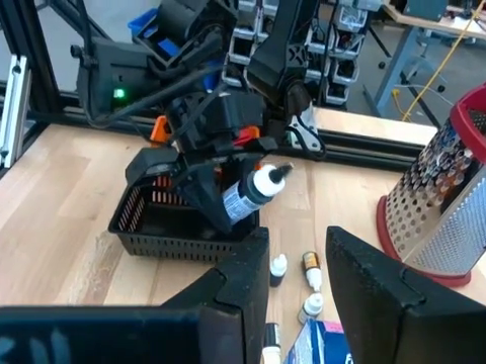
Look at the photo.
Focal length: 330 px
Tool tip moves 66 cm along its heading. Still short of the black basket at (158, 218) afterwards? No
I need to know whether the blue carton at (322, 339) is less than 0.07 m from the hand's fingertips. No
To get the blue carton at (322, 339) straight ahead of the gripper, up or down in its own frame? Down
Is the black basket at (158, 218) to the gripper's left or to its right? Left
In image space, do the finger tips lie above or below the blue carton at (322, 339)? Above
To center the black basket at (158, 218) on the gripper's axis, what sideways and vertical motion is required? Left: 14.8 cm; down: 13.4 cm
